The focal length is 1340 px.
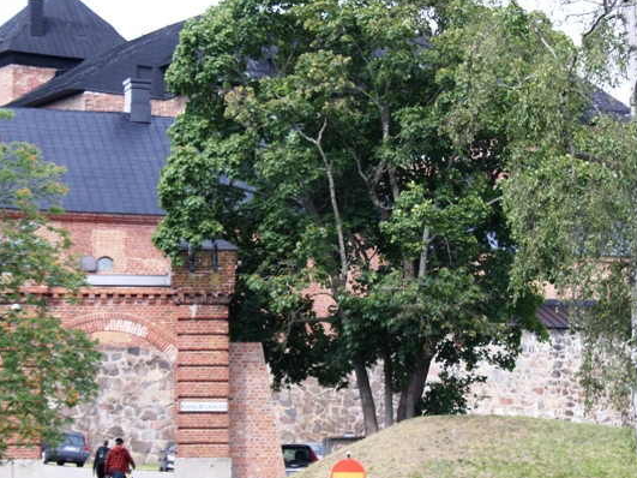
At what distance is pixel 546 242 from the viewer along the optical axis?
19.2m

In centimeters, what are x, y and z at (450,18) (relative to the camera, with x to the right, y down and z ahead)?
(278, -464, 2815)

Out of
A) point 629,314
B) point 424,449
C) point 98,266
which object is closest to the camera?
point 629,314

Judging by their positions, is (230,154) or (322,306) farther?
(322,306)

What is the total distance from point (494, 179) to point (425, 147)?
2049 millimetres

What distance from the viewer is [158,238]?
28139mm

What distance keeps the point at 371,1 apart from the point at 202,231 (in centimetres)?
601

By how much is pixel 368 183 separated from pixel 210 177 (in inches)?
133

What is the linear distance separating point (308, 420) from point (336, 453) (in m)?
15.4

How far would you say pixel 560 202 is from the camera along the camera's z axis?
1883 cm

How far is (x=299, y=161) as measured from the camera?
27.4 metres

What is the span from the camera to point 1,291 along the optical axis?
21.3 m

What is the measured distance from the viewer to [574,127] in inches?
756

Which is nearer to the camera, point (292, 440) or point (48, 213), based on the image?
point (48, 213)

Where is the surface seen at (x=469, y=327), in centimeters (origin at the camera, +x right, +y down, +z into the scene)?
(308, 180, 2728)

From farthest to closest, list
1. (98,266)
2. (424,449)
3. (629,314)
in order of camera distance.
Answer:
(98,266)
(424,449)
(629,314)

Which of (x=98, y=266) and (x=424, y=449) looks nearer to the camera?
(x=424, y=449)

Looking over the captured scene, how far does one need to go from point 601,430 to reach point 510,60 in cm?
947

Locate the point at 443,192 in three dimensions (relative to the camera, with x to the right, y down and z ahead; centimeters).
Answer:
(254, -94, 2728)

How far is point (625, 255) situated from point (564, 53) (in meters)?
3.15

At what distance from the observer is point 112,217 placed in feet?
126

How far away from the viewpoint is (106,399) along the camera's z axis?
42.4 meters

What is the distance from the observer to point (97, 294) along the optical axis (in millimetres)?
28166
